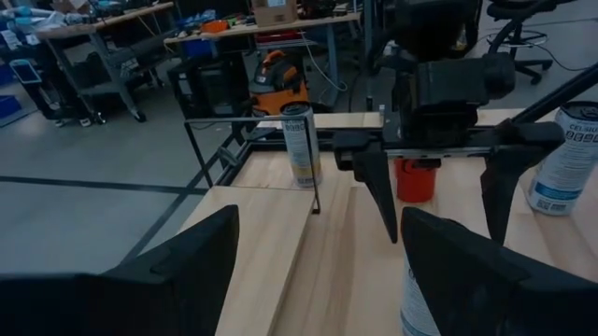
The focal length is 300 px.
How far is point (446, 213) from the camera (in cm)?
47.7
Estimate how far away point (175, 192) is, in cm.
219.1
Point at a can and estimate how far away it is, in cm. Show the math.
Location: (295, 108)
Edge pixels: (286, 146), (317, 142)
Span in pixels = sqrt((317 - 286)**2 + (146 - 142)**2) = 31 px
Real span ~ 5.4 cm
Depth = focal length * real span / span in pixels = 300 * 5.4 / 31 = 52.3 cm
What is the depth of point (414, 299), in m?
0.271
